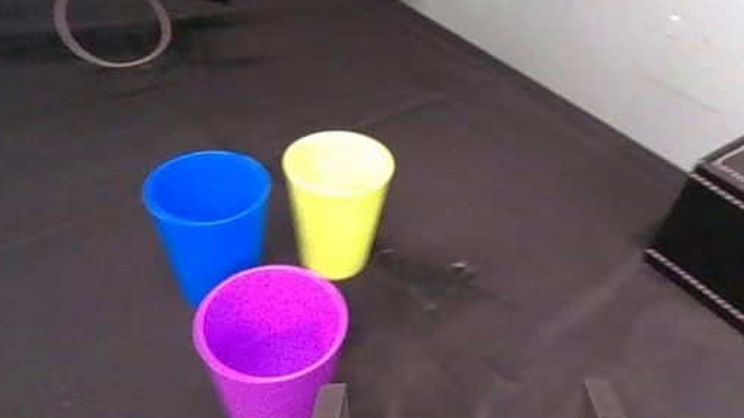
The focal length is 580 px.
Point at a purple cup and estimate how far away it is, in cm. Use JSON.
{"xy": [272, 345], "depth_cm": 30.5}
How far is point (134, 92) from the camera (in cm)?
51.5
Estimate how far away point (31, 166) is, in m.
0.42
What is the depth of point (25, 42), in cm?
55.0
